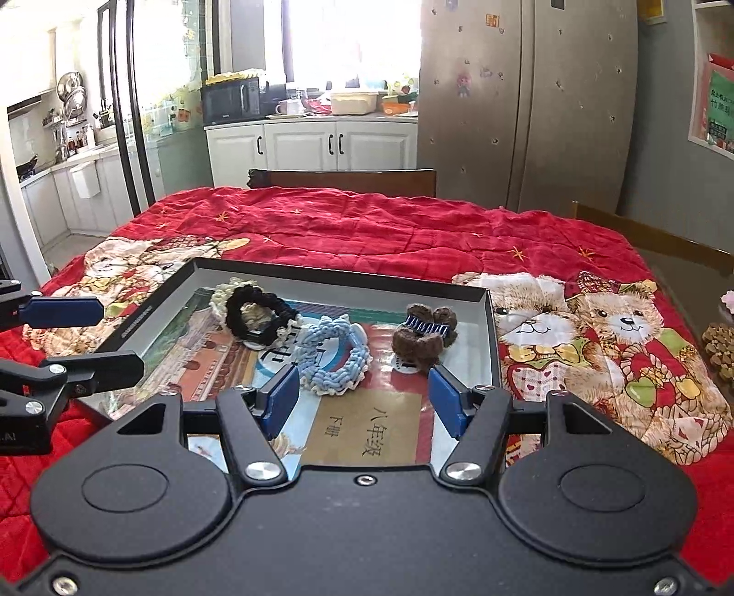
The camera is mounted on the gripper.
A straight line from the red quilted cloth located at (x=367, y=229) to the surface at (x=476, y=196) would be 100 cm long.
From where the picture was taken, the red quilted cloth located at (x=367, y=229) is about 48 cm away.
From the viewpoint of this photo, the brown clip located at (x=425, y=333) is 26 cm away.
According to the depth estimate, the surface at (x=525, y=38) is 91 cm from the camera.
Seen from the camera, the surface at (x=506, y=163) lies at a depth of 121 cm.
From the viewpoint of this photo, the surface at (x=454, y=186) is 133 cm away.
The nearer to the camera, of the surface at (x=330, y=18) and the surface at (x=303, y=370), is the surface at (x=303, y=370).
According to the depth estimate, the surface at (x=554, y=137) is 110 cm from the camera.
